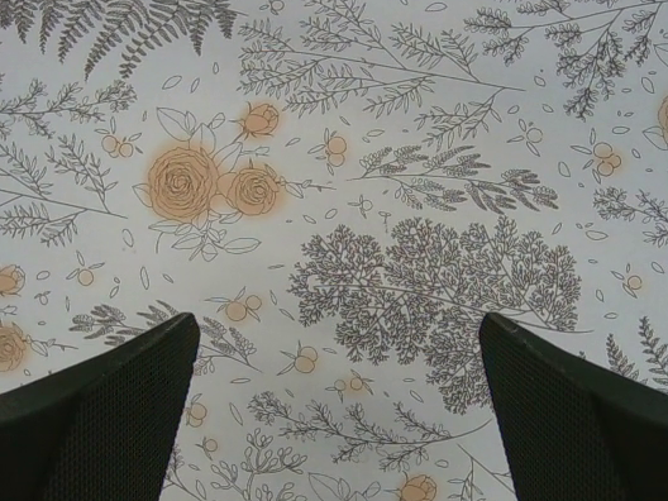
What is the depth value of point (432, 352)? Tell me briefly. Roughly 26.6 centimeters from the viewpoint.
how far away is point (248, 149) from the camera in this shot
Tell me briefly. Maybe 27.7 centimeters.
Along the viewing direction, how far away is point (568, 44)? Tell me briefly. Roughly 26.4 centimeters from the viewpoint.
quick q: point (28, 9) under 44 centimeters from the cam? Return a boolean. True
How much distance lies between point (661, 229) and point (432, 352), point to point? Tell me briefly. 13.7 centimeters or so.
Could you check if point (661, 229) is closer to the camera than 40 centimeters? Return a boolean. True
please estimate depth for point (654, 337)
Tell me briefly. It's 25.7 centimeters away.
